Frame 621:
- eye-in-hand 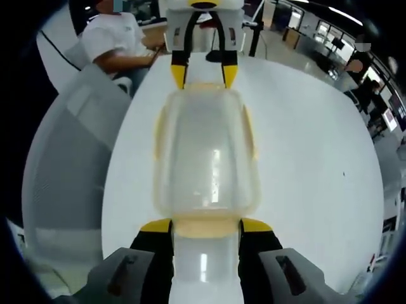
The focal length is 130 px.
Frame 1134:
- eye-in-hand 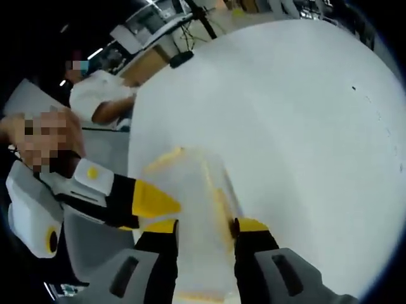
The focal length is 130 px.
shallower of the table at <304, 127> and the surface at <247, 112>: table at <304, 127>
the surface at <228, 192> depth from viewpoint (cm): 18.8
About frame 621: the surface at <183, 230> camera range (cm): 10.7
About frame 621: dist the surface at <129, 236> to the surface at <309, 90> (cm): 70.7
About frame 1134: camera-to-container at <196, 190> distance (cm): 21.0
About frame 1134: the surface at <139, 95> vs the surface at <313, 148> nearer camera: surface at <313, 148>
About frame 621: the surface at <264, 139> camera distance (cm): 25.7
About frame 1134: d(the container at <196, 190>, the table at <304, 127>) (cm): 20.2
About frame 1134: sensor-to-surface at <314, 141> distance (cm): 15.1
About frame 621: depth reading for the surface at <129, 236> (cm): 17.8
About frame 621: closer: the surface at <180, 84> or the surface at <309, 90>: surface at <180, 84>
